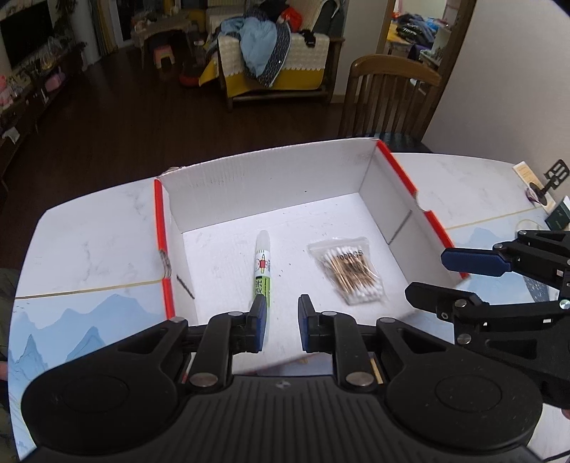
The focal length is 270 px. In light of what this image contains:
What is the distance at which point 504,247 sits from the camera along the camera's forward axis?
134mm

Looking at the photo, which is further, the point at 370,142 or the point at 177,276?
the point at 370,142

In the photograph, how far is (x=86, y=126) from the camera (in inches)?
67.23

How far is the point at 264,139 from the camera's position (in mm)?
1583

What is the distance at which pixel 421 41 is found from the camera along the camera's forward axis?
86.21 inches

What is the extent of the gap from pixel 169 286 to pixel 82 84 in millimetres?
3741

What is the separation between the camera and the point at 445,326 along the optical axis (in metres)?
0.299

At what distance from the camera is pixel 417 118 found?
1.003 metres

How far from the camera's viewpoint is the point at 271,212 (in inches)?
14.86

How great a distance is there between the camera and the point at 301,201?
38.3 cm

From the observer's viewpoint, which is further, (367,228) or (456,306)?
(367,228)

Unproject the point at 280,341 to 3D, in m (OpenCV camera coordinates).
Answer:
(-0.002, 0.117, 0.285)

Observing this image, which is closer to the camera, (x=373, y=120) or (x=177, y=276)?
(x=177, y=276)

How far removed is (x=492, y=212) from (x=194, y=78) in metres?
2.278

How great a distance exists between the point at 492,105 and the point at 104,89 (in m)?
3.255

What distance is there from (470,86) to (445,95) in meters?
0.157

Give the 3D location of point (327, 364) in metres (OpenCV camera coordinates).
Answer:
(0.052, 0.145, 0.274)

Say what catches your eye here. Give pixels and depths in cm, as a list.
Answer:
- white marble-look table (100, 242): 33.7 cm
- white cardboard box (271, 185): 33.6 cm
- wooden chair (388, 96): 93.7 cm
